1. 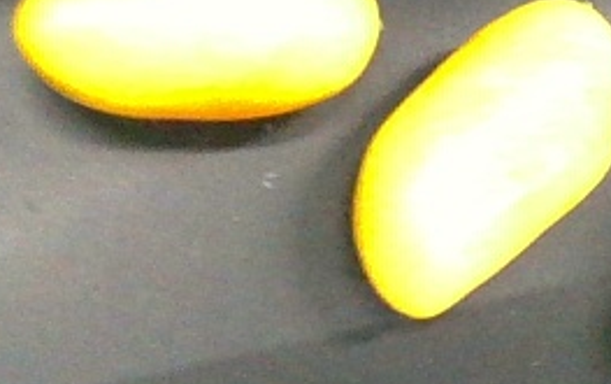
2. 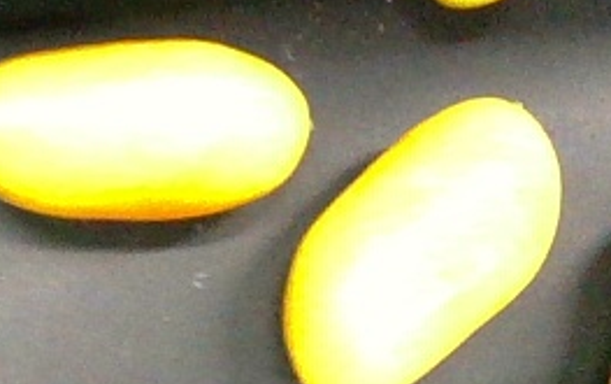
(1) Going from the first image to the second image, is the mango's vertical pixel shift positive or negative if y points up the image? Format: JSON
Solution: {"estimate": "negative"}
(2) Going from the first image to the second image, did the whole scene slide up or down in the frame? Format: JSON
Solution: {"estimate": "down"}
